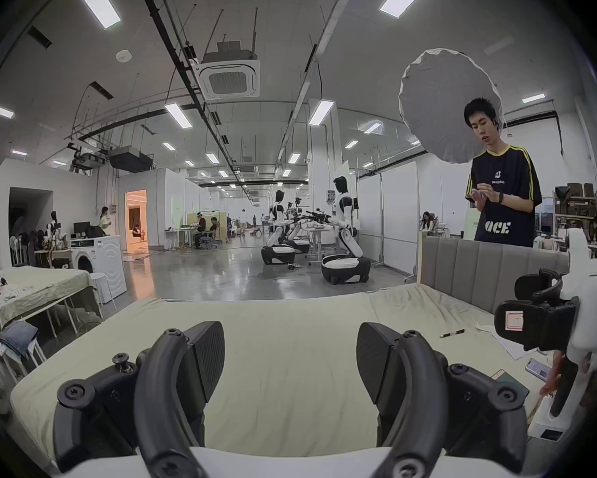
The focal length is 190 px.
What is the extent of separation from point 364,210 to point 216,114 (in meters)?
6.428

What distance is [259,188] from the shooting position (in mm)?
8051

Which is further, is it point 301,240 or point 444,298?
point 301,240

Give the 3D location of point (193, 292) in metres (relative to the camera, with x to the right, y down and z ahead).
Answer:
(-1.486, 0.764, 2.412)

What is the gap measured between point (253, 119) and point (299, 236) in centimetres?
504.8

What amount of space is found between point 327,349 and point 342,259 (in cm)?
218.0

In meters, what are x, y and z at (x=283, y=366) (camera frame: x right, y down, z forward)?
(-0.043, 0.410, 0.536)

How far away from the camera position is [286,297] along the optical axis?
2.319m

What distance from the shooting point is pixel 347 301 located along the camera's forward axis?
106.5 cm

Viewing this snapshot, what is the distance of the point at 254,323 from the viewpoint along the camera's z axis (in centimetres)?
82.8

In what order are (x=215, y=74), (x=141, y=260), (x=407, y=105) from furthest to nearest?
(x=141, y=260), (x=215, y=74), (x=407, y=105)

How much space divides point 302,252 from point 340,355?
462.5cm

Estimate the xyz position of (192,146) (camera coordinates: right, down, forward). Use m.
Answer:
(-4.890, -4.357, 7.487)

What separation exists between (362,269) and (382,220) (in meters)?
1.350

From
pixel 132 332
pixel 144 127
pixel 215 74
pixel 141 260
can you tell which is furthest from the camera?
pixel 144 127

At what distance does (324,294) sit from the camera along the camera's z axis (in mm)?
2389

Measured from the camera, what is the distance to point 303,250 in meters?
5.214

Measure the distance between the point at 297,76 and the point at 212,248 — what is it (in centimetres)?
631.5

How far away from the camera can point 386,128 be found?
23.649ft

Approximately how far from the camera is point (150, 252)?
18.159 ft

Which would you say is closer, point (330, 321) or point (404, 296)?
point (330, 321)

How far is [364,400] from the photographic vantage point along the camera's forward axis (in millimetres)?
374

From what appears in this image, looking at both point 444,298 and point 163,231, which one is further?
point 163,231
